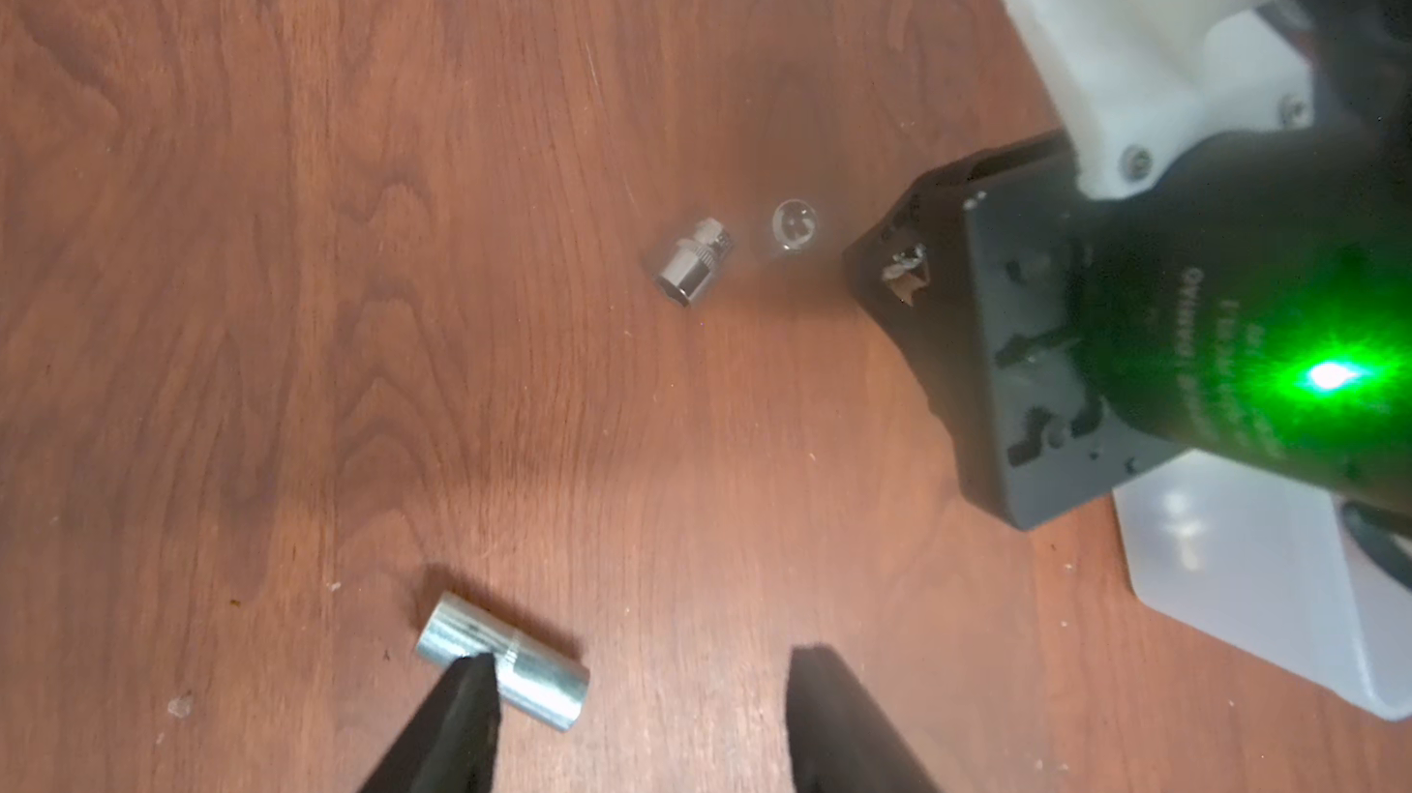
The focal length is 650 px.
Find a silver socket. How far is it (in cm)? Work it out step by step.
Position in the image: (543, 683)
Endpoints: (428, 620), (582, 705)
Size in the image = √((582 - 428)² + (705 - 620)²) = 176 px
Real size ≈ 4.8 cm
Depth = focal length × real size / size in the image = 650 × 4.8 / 176 = 17.7 cm
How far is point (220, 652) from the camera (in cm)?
17.5
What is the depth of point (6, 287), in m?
0.18
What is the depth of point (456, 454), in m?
0.20
